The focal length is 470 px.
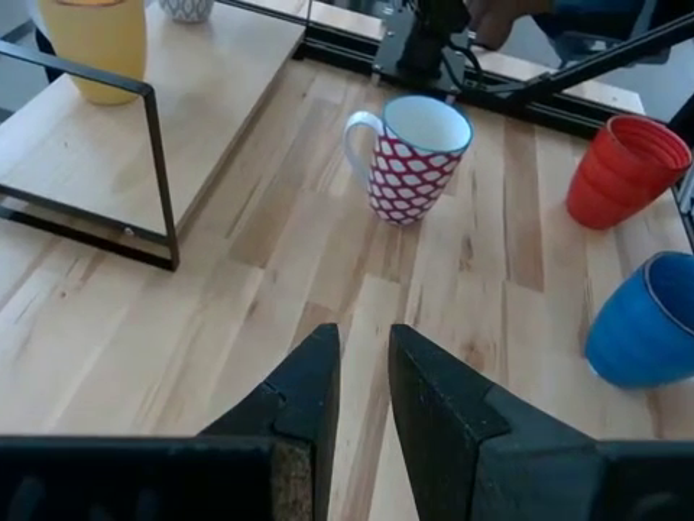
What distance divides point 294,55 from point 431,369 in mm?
659

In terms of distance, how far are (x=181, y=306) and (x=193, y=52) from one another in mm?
323

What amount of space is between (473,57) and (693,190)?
33.4cm

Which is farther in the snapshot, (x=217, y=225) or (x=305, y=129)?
(x=305, y=129)

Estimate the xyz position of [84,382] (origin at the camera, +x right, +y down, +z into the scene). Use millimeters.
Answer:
(-191, 89, 329)

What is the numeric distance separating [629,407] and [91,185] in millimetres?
495

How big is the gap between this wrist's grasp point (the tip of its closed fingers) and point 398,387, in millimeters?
16

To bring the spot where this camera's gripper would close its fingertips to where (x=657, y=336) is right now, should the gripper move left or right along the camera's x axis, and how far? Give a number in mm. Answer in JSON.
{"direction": "right", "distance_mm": 224}

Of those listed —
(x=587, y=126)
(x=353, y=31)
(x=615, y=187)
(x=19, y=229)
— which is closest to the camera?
(x=19, y=229)

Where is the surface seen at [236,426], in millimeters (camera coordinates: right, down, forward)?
(-15, 22, 61)

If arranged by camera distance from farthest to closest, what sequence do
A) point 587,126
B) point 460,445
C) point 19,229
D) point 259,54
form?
point 587,126
point 259,54
point 19,229
point 460,445

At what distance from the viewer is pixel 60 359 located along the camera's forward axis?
0.335m

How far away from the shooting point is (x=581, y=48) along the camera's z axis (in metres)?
2.004

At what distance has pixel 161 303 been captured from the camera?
1.250 feet

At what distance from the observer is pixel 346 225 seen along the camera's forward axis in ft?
1.569

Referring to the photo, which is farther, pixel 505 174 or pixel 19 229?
pixel 505 174

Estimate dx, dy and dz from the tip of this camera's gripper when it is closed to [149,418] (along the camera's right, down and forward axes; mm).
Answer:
(-145, 92, 213)

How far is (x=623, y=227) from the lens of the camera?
560mm

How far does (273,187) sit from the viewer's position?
1.613ft

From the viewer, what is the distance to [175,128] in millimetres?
452

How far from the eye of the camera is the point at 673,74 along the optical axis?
109.87 inches

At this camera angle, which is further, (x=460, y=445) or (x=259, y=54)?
(x=259, y=54)

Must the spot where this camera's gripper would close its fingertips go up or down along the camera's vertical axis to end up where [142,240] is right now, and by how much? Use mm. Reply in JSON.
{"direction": "up", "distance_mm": 38}

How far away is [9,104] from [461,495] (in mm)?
2204

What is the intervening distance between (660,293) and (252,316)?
340 millimetres

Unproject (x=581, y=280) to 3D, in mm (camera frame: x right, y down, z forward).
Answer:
(242, 20, 493)

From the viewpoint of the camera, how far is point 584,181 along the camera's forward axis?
0.518m
